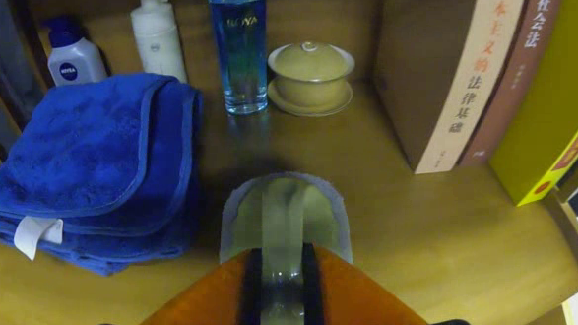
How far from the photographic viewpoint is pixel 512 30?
16.2cm

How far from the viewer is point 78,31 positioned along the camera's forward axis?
264mm

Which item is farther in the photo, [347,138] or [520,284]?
[347,138]

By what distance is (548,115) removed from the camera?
0.635ft

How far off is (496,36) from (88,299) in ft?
1.184

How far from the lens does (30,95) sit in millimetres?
280

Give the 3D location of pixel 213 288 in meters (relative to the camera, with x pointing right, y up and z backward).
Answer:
(-0.029, -0.057, -0.115)

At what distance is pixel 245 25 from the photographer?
0.256 metres

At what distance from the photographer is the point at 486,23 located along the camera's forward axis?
0.530ft

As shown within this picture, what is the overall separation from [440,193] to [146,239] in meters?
0.241

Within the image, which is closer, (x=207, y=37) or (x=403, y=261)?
(x=403, y=261)

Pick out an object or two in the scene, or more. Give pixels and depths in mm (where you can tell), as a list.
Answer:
- folded blue towel (101,166): 190 mm
- tall blue transparent bottle (237,39)
- dark blue cap (63,31): 246 mm
- white pump bottle (155,24): 262 mm
- saucer (312,110): 323 mm
- wooden bench (427,231): 239 mm

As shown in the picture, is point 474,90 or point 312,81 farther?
point 312,81

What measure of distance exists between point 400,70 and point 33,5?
1.387 feet

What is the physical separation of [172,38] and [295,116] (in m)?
0.161

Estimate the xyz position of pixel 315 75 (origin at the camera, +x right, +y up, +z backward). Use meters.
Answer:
(0.025, 0.091, -0.284)

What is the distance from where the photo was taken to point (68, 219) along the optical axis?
182 millimetres

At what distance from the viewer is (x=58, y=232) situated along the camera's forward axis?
178 mm
